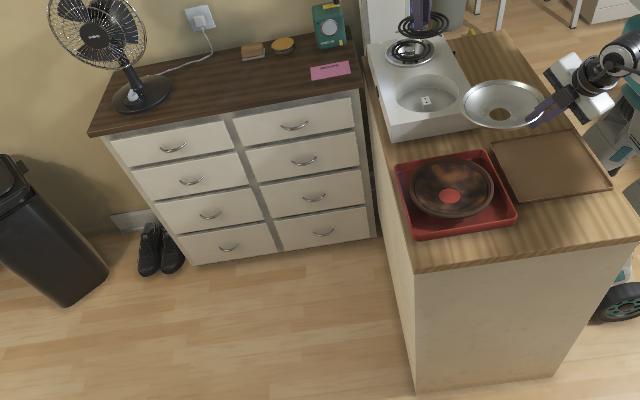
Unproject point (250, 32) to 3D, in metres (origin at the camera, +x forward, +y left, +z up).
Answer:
(1.595, 0.253, 0.609)

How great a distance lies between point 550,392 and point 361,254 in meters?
0.887

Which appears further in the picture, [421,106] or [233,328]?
[233,328]

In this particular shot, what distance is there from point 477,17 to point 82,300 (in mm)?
3094

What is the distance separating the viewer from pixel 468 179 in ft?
3.449

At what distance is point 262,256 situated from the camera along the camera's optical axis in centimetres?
210.0

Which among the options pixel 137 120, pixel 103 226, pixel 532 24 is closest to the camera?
pixel 137 120

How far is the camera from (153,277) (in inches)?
83.81

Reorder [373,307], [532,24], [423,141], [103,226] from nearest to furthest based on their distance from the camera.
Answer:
[423,141], [373,307], [103,226], [532,24]

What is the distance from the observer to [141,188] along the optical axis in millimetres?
1670

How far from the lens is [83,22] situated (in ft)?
4.235

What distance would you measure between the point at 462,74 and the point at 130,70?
103.7cm

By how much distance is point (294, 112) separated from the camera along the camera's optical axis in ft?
4.712

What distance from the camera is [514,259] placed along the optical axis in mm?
939

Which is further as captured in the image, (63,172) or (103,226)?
(103,226)

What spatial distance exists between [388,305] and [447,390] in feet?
1.285

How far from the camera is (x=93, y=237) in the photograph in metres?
2.375

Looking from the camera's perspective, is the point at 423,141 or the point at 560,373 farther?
the point at 560,373

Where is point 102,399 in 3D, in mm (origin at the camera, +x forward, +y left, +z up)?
(1769, 877, -804)

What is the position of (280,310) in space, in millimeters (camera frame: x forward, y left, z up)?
(1895, 171, -477)

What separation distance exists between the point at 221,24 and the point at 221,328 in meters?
1.224

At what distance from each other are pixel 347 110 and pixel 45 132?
1322mm

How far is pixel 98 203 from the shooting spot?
220.4 cm
